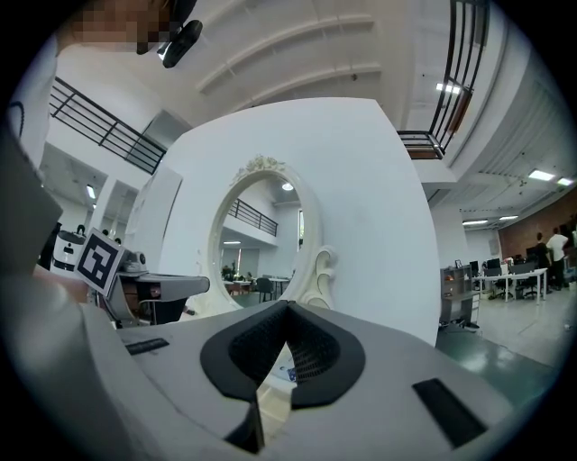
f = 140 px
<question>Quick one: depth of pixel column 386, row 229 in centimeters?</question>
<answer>Around 36.5 cm.</answer>
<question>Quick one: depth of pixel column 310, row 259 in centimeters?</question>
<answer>Around 36.9 cm.</answer>
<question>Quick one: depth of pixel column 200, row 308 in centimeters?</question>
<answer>Around 50.1 cm.</answer>
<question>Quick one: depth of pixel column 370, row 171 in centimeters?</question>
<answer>Around 43.4 cm.</answer>
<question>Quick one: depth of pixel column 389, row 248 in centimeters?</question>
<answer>Around 34.6 cm.</answer>
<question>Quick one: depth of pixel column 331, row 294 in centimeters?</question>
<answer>Around 36.7 cm.</answer>
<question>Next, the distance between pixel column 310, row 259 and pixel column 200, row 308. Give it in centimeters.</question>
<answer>I get 55.0 cm.</answer>
